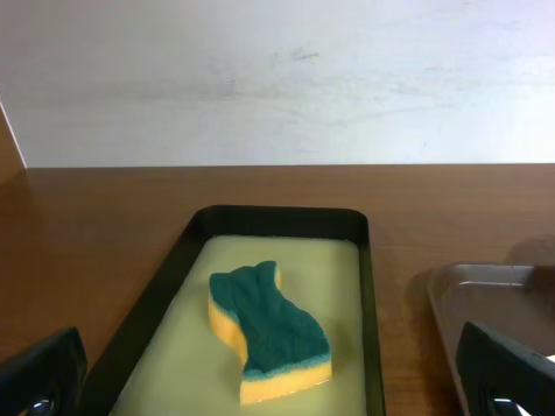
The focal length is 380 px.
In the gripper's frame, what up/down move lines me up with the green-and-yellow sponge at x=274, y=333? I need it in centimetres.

down: 12.9 centimetres

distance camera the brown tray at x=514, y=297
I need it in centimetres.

about 33.5 centimetres

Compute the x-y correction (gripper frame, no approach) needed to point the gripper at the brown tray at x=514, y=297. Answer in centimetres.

right: 21.5 centimetres, down: 14.5 centimetres

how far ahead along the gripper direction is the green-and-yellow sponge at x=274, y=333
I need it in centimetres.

about 13.7 centimetres

